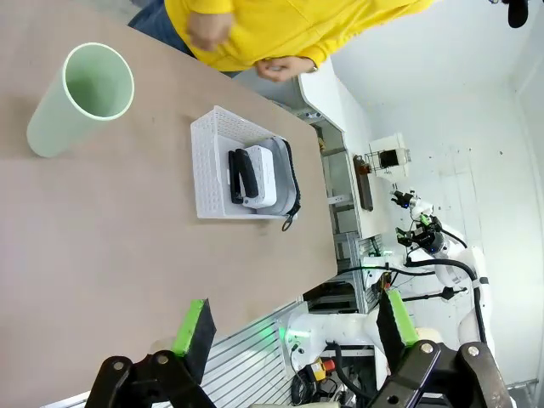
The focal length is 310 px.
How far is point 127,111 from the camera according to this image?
1.481 ft

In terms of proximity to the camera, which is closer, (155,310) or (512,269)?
(155,310)

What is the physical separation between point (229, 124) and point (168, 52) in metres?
0.209

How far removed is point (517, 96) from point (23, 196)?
4.023m

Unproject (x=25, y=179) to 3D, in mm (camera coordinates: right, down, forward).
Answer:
(-320, -50, 294)

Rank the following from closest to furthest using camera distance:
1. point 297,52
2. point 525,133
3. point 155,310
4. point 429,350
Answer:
point 429,350 → point 155,310 → point 297,52 → point 525,133

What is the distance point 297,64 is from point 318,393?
1.169m

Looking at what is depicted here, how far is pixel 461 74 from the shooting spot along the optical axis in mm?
2603

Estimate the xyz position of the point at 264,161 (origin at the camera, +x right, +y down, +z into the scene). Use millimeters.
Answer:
(-30, -128, 677)

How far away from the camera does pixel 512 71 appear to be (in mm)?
2356

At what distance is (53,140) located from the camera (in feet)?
0.911

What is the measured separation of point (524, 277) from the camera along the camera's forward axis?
2.691 metres

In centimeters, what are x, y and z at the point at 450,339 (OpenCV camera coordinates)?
(213.8, 149.6, 320.6)

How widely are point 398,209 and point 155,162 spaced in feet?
11.343

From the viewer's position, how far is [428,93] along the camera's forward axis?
3.076 m

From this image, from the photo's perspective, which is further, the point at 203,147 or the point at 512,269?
the point at 512,269

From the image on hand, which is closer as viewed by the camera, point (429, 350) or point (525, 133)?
point (429, 350)

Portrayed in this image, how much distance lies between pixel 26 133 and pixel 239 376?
773 millimetres

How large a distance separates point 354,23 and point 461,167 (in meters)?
3.140

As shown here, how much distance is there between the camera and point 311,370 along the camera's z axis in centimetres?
107.0

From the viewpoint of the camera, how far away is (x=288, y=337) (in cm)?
101.7

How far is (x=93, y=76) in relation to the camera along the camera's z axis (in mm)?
280

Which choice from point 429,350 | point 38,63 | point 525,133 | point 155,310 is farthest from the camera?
point 525,133
